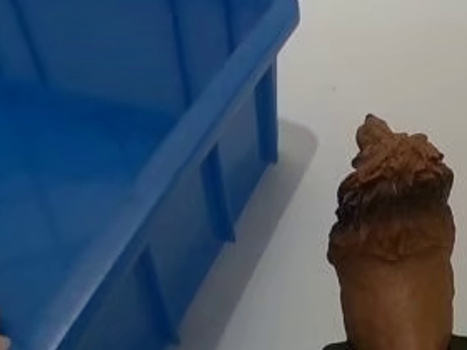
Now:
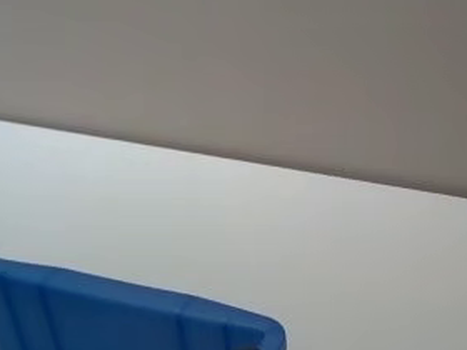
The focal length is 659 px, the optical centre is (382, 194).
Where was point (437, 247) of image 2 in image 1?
out of view
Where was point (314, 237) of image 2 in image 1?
out of view
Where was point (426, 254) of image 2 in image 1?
out of view
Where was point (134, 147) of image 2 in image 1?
out of view
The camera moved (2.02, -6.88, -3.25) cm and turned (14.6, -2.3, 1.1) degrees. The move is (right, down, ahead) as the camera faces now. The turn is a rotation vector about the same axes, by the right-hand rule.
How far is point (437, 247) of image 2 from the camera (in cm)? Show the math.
Same point in image 1: out of view, so can't triangulate
Estimated depth ≈ 46.8 cm
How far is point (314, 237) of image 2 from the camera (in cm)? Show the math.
Same point in image 1: out of view, so can't triangulate
Estimated depth ≈ 47.4 cm
